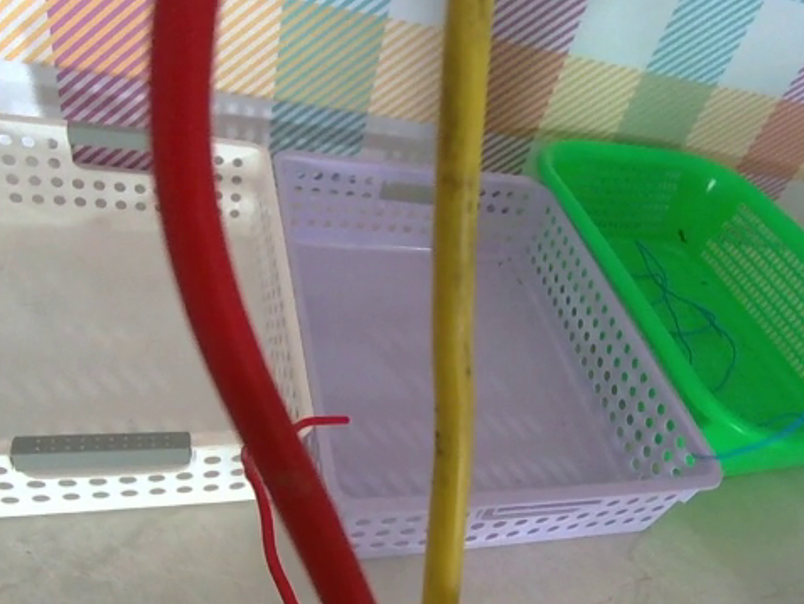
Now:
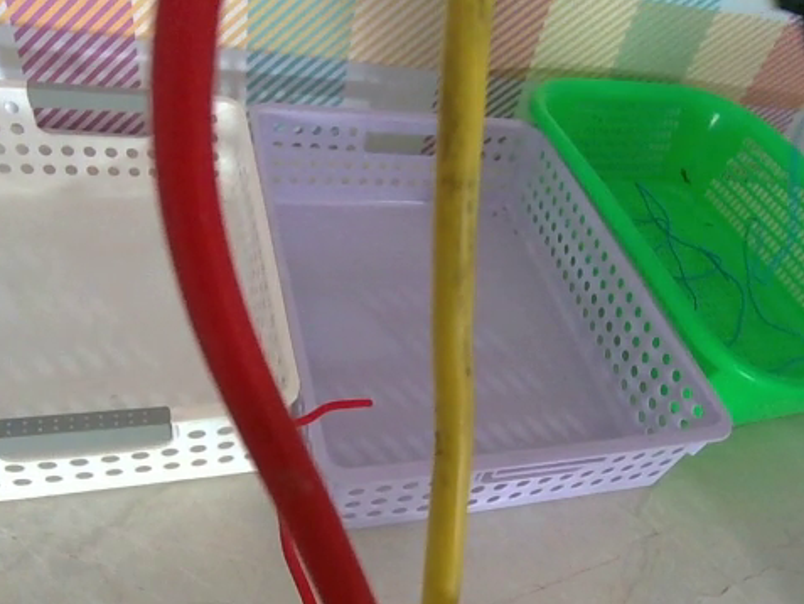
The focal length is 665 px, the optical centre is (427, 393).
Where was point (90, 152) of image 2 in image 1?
[120, 188]
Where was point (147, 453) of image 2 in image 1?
[163, 475]
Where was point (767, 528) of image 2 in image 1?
[755, 578]
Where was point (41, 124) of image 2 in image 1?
[74, 159]
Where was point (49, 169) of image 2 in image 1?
[80, 202]
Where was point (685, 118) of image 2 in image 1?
[683, 182]
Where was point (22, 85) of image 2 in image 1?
[62, 123]
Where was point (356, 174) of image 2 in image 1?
[370, 220]
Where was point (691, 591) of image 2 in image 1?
out of view
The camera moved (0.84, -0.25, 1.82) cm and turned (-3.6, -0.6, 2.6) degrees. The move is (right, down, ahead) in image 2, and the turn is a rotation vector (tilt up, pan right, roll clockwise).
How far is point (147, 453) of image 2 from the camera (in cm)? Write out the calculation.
Same point in image 1: (163, 475)
Lens distortion: small
Corrected for the turn = (163, 475) rotated by (3.6, 0.6, -2.6) degrees = (176, 444)
Shift in x = 176 - 147 = 29 px
Pixels from centre = 176 - 427 = -251 px
Depth = (focal length * move right - pixels from centre * move ahead) / shift = (665 * 0.84 - (-251) * 1.82) / 29 = (558.6 - (-456.82)) / 29 = 1015.42 / 29 = 35.0 cm
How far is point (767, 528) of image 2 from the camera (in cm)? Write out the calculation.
Same point in image 1: (755, 578)
Lens distortion: small
Corrected for the turn = (755, 578) rotated by (3.6, 0.6, -2.6) degrees = (766, 520)
Shift in y = 520 - 528 = -8 px, too small to triangulate
Estimated depth ~ 46.3 cm
